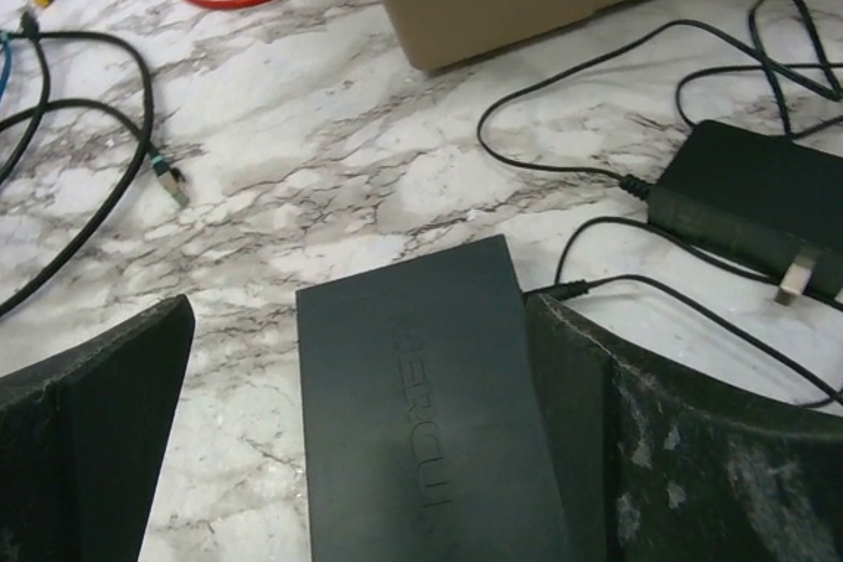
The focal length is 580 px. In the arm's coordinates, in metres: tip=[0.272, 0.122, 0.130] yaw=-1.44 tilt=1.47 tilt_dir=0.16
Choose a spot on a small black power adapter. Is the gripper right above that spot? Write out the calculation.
Small black power adapter: at (762, 195)
Going straight down, the gripper lands at: (441, 413)
Gap right in the image ≈ 0.133 m
Gap up in the image ≈ 0.065 m
Image right, in the arm's axes = (cos(yaw), sin(yaw)) = (cos(-1.44), sin(-1.44)) = (0.130, -0.991)
Image up, in the arm's axes = (-sin(yaw), cos(yaw)) = (0.991, 0.130)
Move = gap right * image right + gap up * image up = 0.133 * (0.130, -0.991) + 0.065 * (0.991, 0.130) = (0.082, -0.123) m
Goal = tip + move = (0.272, 0.122) + (0.082, -0.123) = (0.354, -0.001) m
Distance to move = sqrt(0.082^2 + (-0.123)^2) = 0.148 m
Lined up (within 0.02 m)? 0.148 >= 0.02, so no
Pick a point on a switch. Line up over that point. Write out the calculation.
Switch: at (425, 423)
Going straight down, the gripper lands at: (441, 413)
Gap right in the image ≈ -0.006 m
Gap up in the image ≈ -0.003 m
Image right, in the arm's axes = (cos(yaw), sin(yaw)) = (cos(-1.44), sin(-1.44)) = (0.130, -0.991)
Image up, in the arm's axes = (-sin(yaw), cos(yaw)) = (0.991, 0.130)
Move = gap right * image right + gap up * image up = -0.006 * (0.130, -0.991) + (-0.003) * (0.991, 0.130) = (-0.004, 0.006) m
Goal = tip + move = (0.272, 0.122) + (-0.004, 0.006) = (0.268, 0.128) m
Distance to move = sqrt((-0.004)^2 + 0.006^2) = 0.007 m
Lined up to begin with (within 0.02 m)? 0.007 < 0.02, so yes
